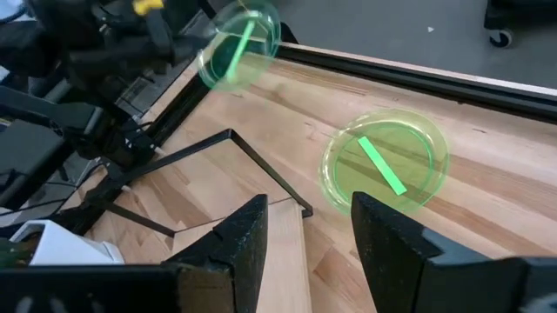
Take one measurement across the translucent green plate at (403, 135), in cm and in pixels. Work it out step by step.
Real size: about 15.6 cm
Edges: (322, 163), (448, 157)
Apparent size = sqrt((448 - 322)^2 + (163 - 157)^2) = 126 px
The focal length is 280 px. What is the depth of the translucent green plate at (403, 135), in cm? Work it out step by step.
Depth = focal length * real size / apparent size = 280 * 15.6 / 126 = 34.7 cm
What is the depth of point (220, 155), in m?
0.53
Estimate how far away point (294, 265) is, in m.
0.30
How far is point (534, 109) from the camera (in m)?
0.29
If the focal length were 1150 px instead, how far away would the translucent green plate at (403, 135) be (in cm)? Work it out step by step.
Depth = focal length * real size / apparent size = 1150 * 15.6 / 126 = 142.4 cm
